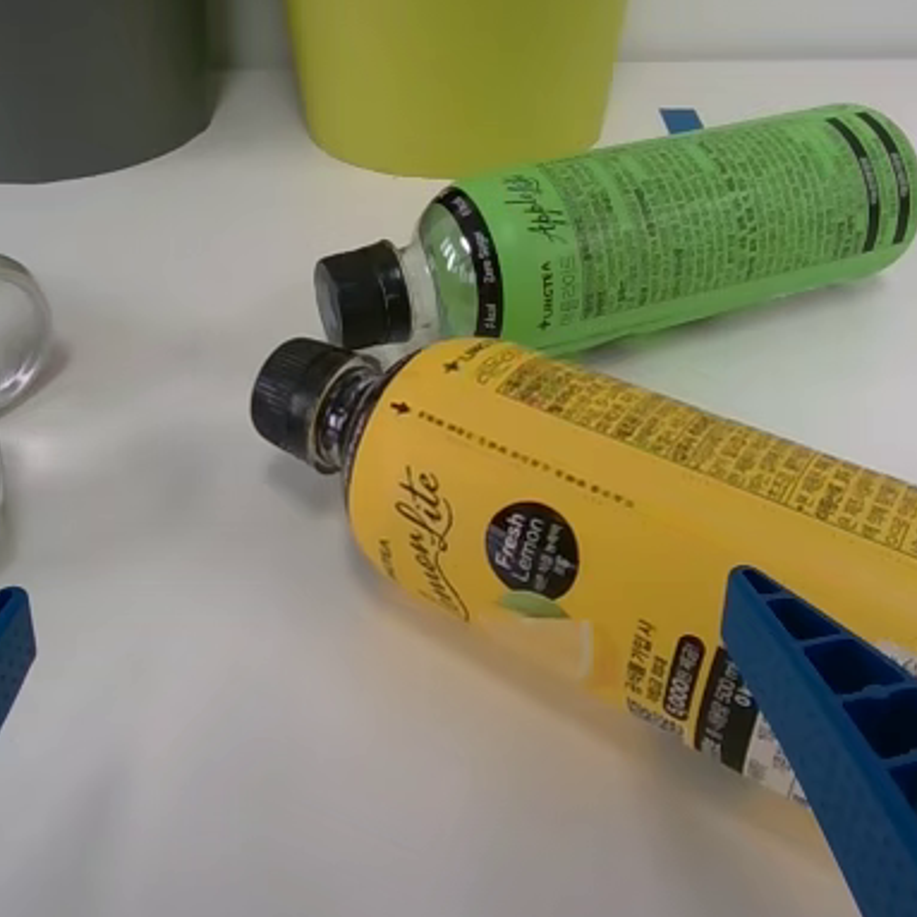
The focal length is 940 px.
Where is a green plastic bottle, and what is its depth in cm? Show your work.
Location: (597, 247)
Opposite edges: (602, 152), (639, 335)
Apparent span = sqrt((639 - 602)^2 + (335 - 152)^2) = 187 px
True span: about 6.0 cm
Distance = focal length * true span / apparent span = 940 * 6.0 / 187 = 30.2 cm
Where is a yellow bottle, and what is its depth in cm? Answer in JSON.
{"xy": [621, 539], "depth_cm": 17.4}
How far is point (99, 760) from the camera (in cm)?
20.0
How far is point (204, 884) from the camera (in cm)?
17.7
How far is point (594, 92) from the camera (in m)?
0.452
